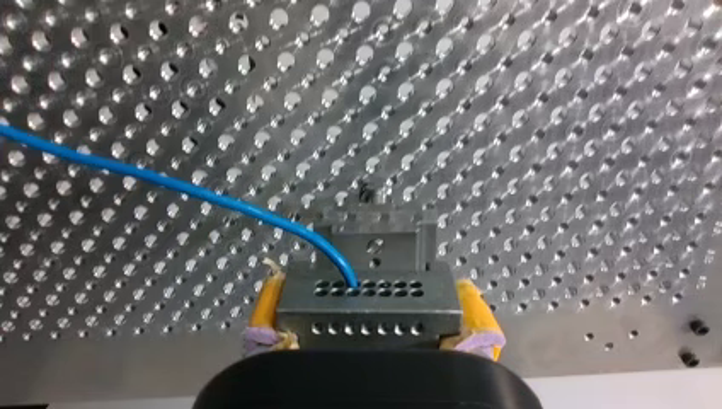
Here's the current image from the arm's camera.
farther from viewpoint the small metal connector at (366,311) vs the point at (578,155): The point at (578,155).
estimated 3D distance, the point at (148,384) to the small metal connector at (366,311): 33.0 cm.
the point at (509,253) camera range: 31.9 cm.
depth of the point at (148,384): 38.3 cm.
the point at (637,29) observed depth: 25.1 cm.
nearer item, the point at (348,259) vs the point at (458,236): The point at (348,259).
